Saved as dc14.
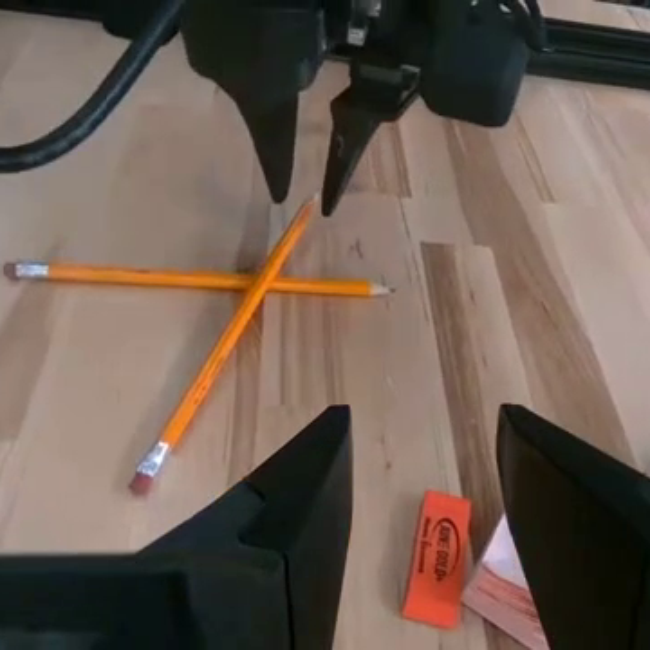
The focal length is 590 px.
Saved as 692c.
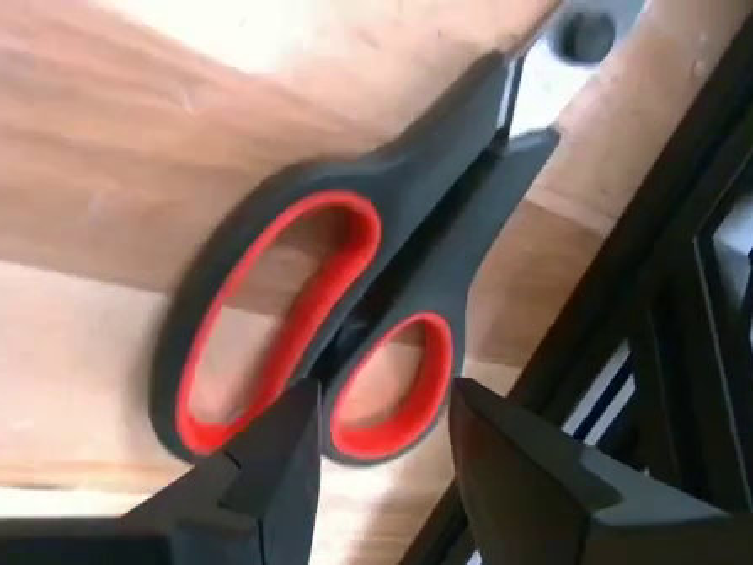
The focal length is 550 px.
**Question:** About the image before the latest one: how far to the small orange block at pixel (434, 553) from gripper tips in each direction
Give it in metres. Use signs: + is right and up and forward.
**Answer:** +0.011, -0.105, +0.083

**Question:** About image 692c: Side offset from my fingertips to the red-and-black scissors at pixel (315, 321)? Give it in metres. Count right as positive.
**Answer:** -0.016

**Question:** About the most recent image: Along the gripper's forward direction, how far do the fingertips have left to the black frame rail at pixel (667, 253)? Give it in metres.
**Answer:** 0.040

